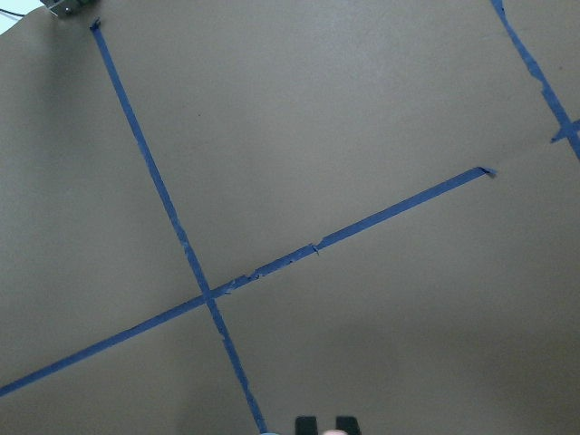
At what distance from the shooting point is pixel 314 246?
1.419 feet

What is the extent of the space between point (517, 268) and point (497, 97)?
0.549 feet

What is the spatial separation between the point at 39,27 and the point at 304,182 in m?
0.385

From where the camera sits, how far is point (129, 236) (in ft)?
1.545

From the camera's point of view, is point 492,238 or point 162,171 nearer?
point 492,238

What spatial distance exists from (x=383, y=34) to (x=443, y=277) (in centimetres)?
25.5

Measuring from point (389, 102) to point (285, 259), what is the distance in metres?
0.194

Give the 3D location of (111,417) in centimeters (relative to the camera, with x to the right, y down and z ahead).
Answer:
(-19.8, 22.2, 46.0)

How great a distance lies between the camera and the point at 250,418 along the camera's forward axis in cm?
43.3

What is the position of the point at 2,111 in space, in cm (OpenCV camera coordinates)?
(-35.5, -12.9, 51.3)

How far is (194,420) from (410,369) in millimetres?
231

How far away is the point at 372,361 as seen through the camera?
0.415 m

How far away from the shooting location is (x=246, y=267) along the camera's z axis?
1.457 feet

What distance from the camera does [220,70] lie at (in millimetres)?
464

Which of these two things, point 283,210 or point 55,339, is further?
point 55,339

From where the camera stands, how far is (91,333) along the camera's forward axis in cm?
47.1

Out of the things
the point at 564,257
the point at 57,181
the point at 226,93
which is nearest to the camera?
the point at 564,257

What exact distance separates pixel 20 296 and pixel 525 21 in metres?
0.623

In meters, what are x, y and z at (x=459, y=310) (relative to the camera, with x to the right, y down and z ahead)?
(0.162, 0.091, 0.404)

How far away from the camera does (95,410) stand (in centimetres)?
46.4

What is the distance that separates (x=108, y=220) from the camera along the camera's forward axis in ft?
1.565

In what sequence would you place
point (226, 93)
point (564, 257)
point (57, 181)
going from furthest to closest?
point (57, 181) > point (226, 93) > point (564, 257)
